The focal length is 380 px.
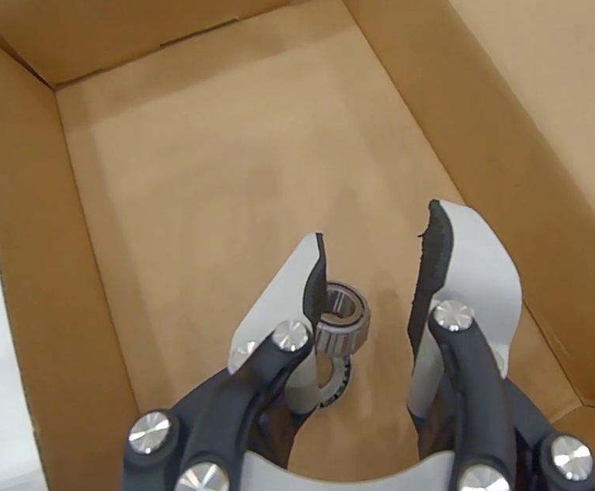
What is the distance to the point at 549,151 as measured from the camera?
13.3 centimetres

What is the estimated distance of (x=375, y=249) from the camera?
0.644 feet

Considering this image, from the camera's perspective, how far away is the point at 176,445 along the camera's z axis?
2.91 inches

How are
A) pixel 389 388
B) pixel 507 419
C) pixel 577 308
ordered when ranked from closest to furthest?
pixel 507 419 < pixel 577 308 < pixel 389 388

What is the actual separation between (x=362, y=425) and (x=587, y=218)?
134 mm

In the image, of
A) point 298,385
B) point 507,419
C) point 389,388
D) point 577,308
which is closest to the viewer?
point 507,419

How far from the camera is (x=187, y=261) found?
0.211 meters

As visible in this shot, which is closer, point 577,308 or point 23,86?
point 577,308

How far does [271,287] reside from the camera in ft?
0.345

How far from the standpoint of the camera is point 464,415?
2.49 inches

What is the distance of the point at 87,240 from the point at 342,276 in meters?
0.138

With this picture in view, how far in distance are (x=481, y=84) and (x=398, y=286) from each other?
0.105m

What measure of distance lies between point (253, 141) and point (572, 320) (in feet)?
0.623

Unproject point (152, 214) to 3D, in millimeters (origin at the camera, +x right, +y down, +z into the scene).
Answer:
(-80, -18, 221)

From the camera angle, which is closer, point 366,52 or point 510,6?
point 510,6

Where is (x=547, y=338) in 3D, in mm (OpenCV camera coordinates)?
(119, 45, 163)

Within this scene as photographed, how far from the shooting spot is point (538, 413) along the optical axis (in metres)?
0.069

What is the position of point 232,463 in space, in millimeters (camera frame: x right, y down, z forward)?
(-11, 36, 64)

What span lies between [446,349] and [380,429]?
117 mm

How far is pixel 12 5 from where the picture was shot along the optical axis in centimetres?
20.1

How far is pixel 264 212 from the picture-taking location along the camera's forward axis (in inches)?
8.33

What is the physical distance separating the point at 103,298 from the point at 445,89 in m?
0.205

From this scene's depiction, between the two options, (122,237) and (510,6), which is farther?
(122,237)
